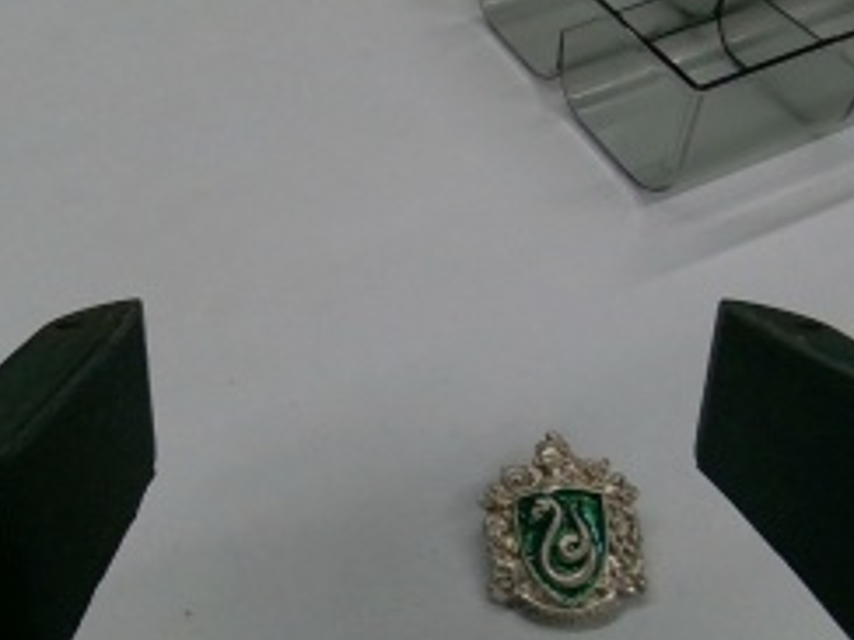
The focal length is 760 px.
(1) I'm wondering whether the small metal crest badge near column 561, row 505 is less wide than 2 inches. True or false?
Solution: true
